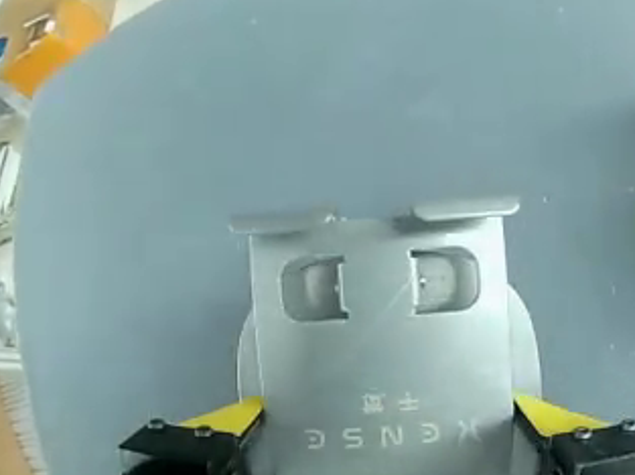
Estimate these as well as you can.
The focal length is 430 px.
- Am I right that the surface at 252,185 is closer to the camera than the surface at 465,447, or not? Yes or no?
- No.
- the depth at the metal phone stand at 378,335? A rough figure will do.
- 10cm.
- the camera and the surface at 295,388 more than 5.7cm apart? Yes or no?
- Yes.
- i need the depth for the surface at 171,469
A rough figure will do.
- 7cm.
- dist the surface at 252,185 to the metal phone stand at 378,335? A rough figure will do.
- 17cm.
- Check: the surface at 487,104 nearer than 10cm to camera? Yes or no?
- No.
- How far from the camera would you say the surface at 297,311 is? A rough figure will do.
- 11cm.
